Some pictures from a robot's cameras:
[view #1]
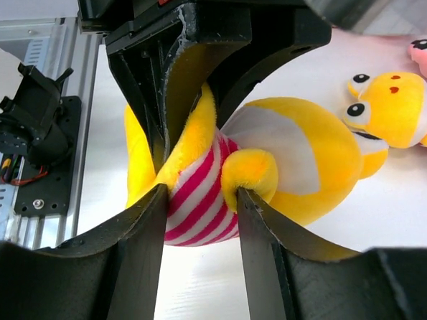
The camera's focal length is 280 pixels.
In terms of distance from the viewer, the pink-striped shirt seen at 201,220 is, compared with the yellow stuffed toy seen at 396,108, closer.
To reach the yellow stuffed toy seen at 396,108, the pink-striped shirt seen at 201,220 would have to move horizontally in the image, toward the right.
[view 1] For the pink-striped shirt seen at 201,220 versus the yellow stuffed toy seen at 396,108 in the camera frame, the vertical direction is down.
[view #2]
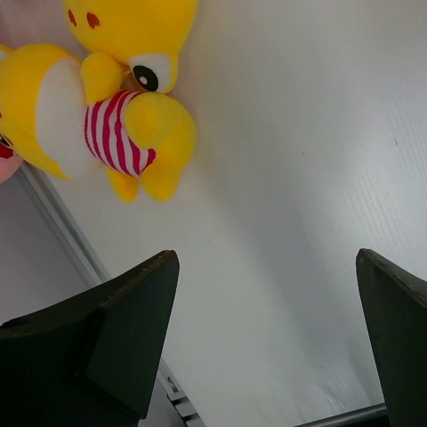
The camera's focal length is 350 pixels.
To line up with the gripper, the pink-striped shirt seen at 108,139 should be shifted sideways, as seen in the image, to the right.
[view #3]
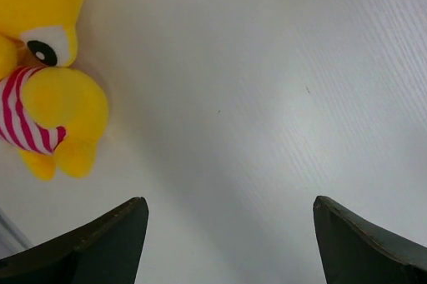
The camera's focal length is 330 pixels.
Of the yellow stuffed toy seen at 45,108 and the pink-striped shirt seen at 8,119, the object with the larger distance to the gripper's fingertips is the pink-striped shirt.
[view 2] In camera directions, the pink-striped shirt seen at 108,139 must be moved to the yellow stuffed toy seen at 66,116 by 0.032 metres to the left, 0.019 metres up and 0.006 metres back.
